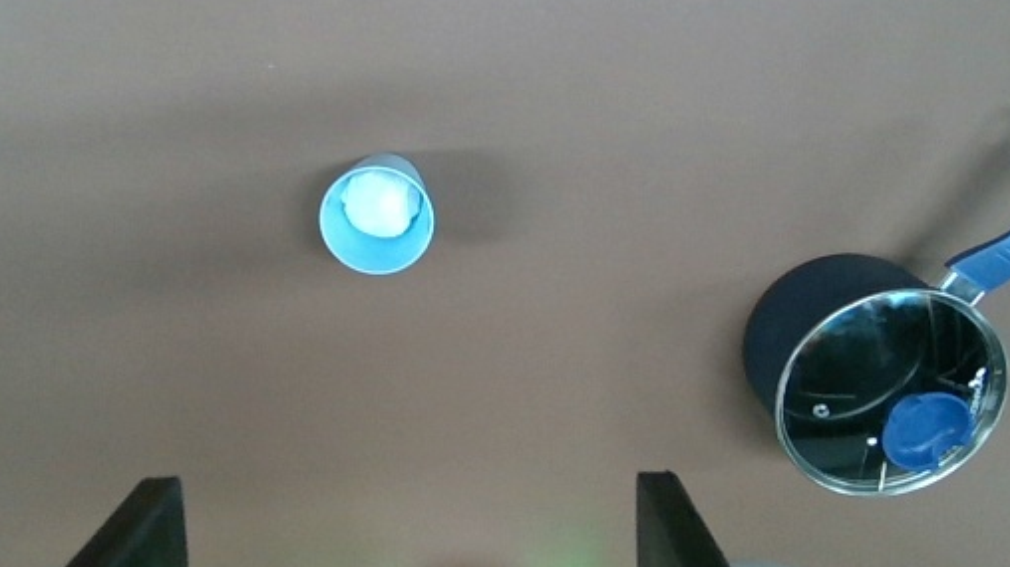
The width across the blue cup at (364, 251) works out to 0.086m.
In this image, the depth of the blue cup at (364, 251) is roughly 0.571m.
